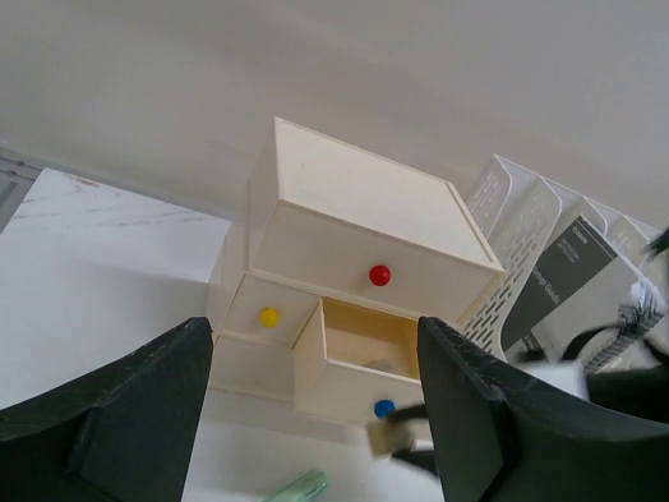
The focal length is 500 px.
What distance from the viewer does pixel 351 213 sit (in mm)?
427

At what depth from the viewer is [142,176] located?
29.53 inches

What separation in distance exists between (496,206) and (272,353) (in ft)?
1.109

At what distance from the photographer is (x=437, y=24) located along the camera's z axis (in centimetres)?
67.3

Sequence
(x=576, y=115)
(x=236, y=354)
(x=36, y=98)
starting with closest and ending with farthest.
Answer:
(x=236, y=354) → (x=36, y=98) → (x=576, y=115)

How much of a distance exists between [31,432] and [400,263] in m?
0.396

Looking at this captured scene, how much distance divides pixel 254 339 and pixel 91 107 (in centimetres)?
42.8

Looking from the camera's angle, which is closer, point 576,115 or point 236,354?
point 236,354

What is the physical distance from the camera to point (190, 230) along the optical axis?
0.717 meters

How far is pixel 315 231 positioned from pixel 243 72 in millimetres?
362

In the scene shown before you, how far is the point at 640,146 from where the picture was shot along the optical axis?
82.0cm

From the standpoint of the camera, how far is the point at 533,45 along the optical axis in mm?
703

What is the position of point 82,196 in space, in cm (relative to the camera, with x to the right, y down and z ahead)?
(-34.1, -7.4, 67.2)

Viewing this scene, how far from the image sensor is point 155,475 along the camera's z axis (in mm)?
101

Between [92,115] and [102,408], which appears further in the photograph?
[92,115]

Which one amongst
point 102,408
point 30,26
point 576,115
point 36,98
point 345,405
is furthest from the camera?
point 576,115

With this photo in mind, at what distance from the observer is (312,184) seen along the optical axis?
439 mm

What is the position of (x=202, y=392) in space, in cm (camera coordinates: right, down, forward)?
(-3.7, 4.0, 13.9)

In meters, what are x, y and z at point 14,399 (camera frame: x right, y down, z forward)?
(-0.277, 0.128, 0.420)

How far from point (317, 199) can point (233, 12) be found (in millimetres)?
353

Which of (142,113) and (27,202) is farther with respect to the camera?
(142,113)

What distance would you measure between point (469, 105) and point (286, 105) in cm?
26.8

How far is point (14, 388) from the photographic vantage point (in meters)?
0.427
